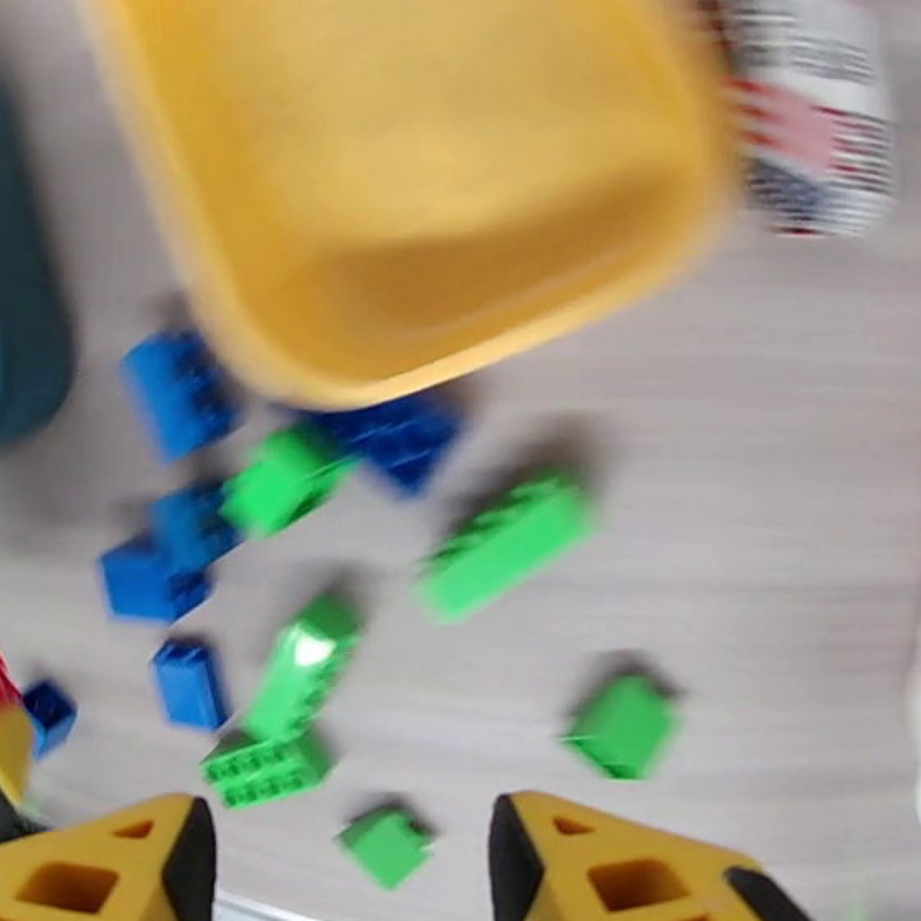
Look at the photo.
**Swinging the camera left or right would put the long green brick at [311, 651] farther from the centre of view. Which is it?**
right

**Assuming x increases rightward, does the long green brick at [311, 651] have a larger x-coordinate than the image's centre pixel?**
no

